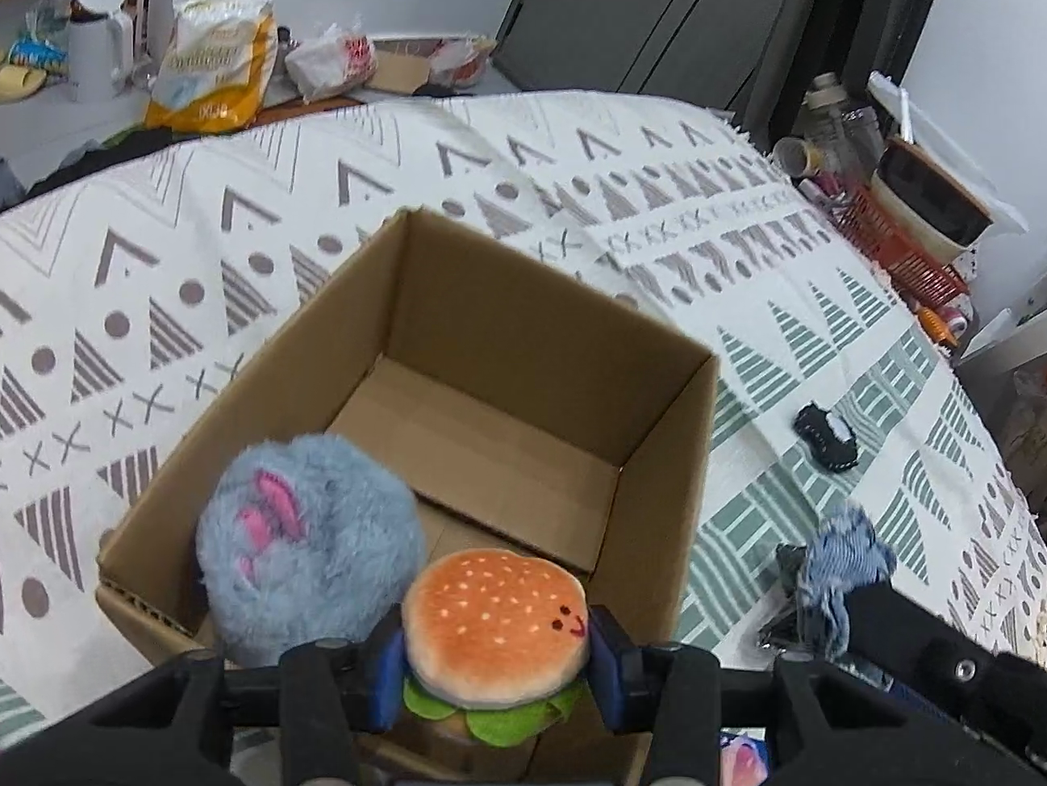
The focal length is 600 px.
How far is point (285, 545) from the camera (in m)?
0.18
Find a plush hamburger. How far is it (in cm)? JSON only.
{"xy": [498, 641], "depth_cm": 12.2}
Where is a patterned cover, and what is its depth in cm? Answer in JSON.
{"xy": [49, 353], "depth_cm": 23.8}
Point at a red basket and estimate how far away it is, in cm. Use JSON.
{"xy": [861, 223], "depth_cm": 57.6}
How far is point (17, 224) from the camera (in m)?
0.25
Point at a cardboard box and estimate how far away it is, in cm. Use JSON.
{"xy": [542, 415], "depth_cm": 29.9}
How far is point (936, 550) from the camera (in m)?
0.37
